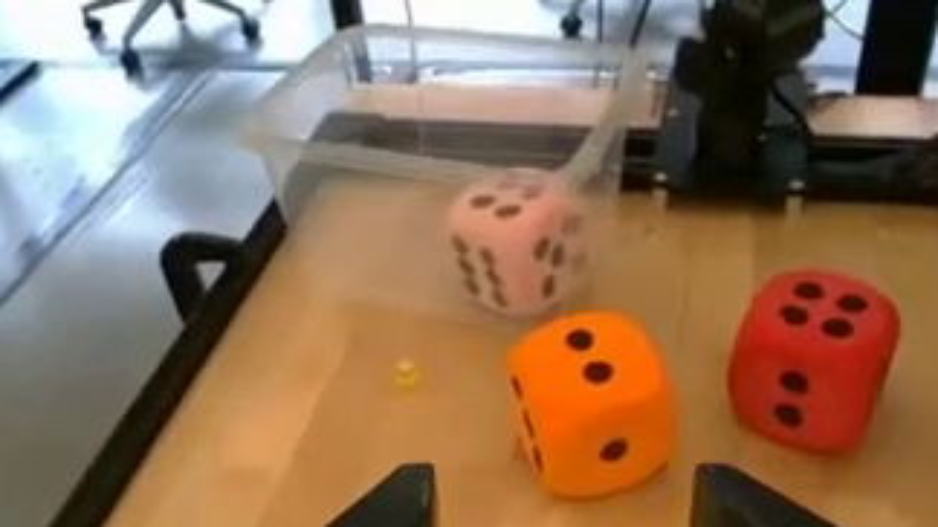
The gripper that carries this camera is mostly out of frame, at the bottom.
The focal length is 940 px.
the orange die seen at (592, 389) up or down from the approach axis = down
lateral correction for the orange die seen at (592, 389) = right
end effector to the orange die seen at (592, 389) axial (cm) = 38.1
